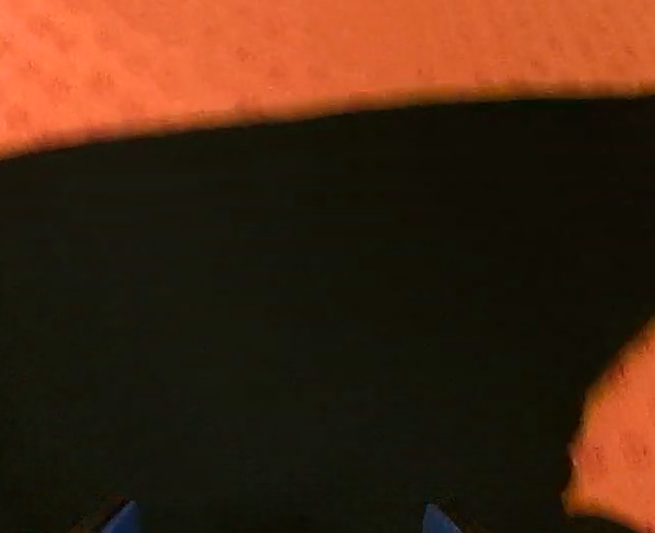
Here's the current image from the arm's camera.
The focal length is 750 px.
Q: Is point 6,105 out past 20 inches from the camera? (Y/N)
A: N
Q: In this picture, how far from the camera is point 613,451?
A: 8.8 inches
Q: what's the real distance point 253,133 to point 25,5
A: 5.2 inches
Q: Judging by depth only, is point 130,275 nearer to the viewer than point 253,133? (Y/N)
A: Y
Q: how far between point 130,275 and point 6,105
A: 3.9 inches
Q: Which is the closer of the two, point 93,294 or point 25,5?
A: point 93,294
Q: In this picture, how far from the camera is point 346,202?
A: 10.0 inches
